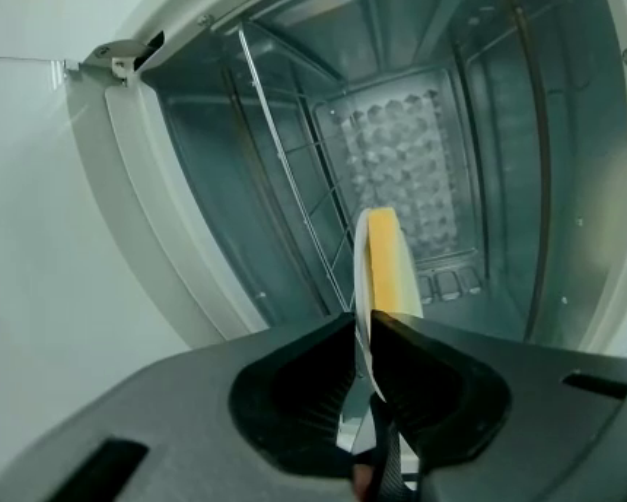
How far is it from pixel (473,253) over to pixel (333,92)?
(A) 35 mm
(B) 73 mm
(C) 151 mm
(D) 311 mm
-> (D)
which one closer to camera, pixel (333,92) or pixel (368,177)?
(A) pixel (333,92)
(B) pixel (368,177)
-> (A)
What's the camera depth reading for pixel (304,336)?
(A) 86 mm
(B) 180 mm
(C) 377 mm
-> (A)
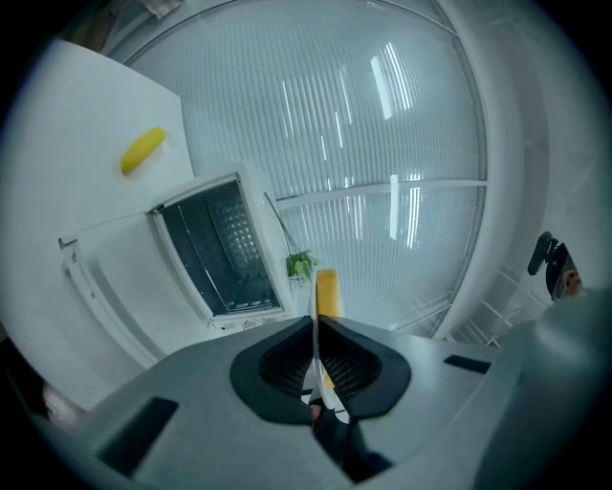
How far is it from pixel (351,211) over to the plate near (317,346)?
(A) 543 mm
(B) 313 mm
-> (A)
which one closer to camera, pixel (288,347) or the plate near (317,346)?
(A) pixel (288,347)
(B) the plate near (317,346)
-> (A)
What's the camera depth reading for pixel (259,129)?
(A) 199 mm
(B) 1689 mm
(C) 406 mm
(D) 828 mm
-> (C)
